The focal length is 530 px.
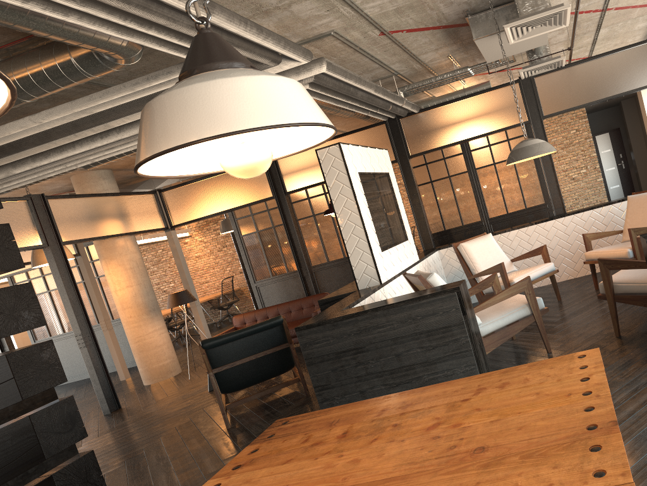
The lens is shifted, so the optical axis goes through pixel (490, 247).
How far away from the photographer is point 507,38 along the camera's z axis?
5.07 m

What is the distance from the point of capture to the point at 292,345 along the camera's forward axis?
483cm

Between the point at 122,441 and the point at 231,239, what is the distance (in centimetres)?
894

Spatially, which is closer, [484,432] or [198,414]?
[484,432]

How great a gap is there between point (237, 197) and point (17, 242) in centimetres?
263

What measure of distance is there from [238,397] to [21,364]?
249cm

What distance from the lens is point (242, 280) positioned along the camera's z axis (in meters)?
13.3

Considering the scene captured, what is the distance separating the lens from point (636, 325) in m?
4.26

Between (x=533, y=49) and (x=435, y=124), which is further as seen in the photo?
(x=435, y=124)

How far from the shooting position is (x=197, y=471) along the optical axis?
3.76 meters

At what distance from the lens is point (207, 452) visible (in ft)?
13.4

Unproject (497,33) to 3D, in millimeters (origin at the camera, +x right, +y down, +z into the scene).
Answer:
(62, -1994, 4894)

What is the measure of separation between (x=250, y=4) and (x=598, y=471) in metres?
4.01

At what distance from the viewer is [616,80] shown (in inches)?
279

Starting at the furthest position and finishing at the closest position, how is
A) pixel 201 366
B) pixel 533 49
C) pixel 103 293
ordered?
pixel 103 293 → pixel 201 366 → pixel 533 49

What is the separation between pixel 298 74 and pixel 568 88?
12.8 feet

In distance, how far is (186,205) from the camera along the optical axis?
807 centimetres

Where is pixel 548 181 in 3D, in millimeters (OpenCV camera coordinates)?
(809, -929, 7371)

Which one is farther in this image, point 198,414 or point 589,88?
point 589,88

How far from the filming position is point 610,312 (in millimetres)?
4098

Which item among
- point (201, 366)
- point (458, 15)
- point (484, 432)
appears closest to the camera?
point (484, 432)

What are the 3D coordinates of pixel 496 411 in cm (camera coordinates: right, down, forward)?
(2, 44, 141)

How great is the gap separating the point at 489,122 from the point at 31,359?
5.55 metres
